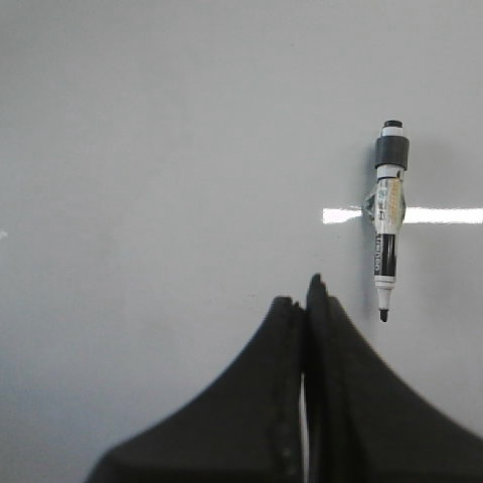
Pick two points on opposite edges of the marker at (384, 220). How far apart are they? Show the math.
Actual size ≈ 13.7 cm
Opposite edges: (379, 313), (390, 121)
Size in pixels = √((390 − 379)² + (313 − 121)²) = 192 px
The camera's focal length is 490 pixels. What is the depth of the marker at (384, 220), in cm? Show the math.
Depth = focal length × actual size / size in pixels = 490 × 13.7 / 192 = 35.0 cm
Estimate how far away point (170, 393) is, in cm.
34.6
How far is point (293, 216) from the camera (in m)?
0.361
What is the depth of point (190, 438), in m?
0.061
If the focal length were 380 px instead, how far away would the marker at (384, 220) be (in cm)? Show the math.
Depth = focal length × actual size / size in pixels = 380 × 13.7 / 192 = 27.1 cm
